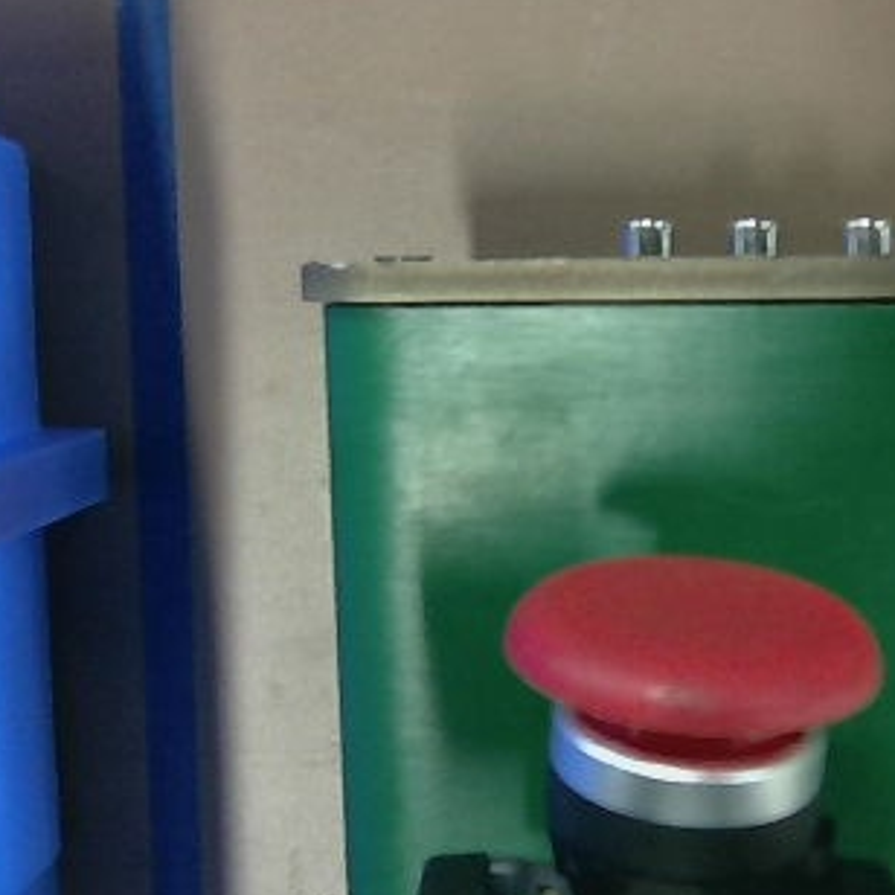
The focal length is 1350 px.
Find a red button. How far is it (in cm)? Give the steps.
Position in the image: (669, 649)
Edge pixels: (507, 652), (879, 652)
Span in pixels = 879 − 507 = 372 px
Actual span ≈ 3.9 cm
Depth = focal length × actual span / span in pixels = 1350 × 3.9 / 372 = 14.2 cm
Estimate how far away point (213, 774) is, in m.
0.26
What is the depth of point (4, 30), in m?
0.24
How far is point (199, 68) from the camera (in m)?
0.24
